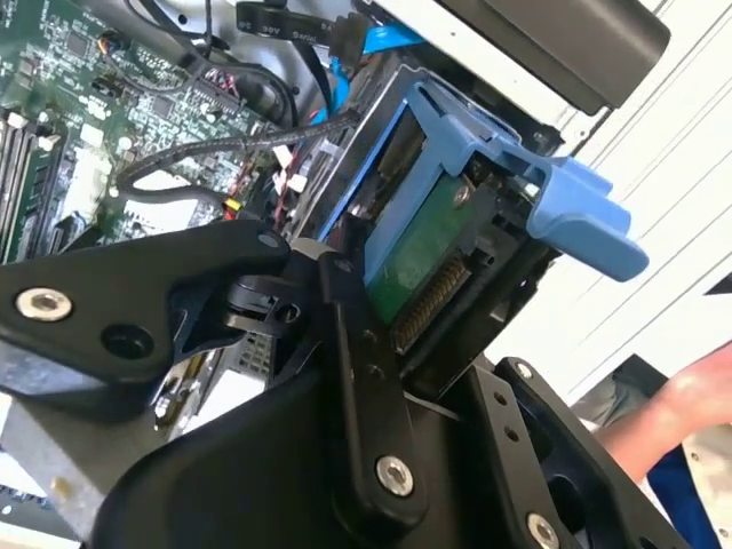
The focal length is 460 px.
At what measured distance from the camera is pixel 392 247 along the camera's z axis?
123mm

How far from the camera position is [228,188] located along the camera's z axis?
0.34 m

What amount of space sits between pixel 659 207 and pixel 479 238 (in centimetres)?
34.7

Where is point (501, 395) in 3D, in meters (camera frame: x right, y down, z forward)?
(0.031, 0.027, 0.101)

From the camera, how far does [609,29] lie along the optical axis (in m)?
0.15

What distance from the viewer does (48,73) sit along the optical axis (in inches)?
11.80

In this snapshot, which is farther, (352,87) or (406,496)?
(352,87)

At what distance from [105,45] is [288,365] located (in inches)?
10.78

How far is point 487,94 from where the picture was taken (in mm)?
171

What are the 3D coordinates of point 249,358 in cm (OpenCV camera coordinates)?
(-6.4, 4.8, 25.1)

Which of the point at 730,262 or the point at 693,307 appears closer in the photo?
the point at 730,262

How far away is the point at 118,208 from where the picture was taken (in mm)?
347

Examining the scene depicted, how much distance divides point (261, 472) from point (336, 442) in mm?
12

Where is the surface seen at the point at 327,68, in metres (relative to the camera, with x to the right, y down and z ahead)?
(-0.018, -0.100, 0.221)

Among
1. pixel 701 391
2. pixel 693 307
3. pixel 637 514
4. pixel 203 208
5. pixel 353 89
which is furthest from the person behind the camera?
pixel 701 391

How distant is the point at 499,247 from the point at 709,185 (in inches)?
14.20

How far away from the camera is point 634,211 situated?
0.36 meters

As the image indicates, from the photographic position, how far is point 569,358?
44.9 centimetres

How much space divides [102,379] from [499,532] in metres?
0.06

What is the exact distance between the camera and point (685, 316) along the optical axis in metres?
0.52

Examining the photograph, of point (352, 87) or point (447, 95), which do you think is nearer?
point (447, 95)

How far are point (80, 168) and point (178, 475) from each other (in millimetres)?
346

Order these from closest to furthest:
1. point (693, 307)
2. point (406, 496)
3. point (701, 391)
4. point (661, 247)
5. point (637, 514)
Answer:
point (406, 496), point (637, 514), point (661, 247), point (693, 307), point (701, 391)
